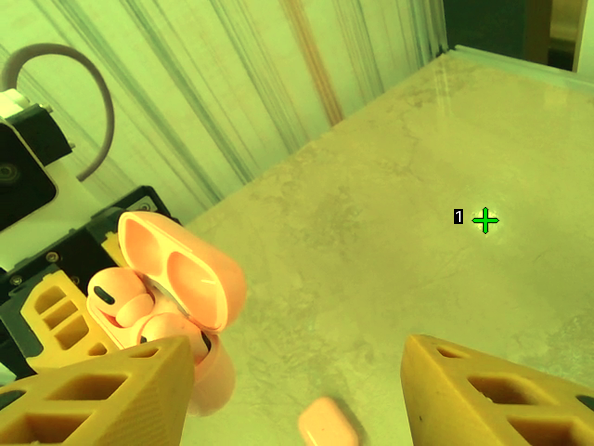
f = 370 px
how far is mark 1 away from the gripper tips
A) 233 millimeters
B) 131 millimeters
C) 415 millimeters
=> C) 415 millimeters
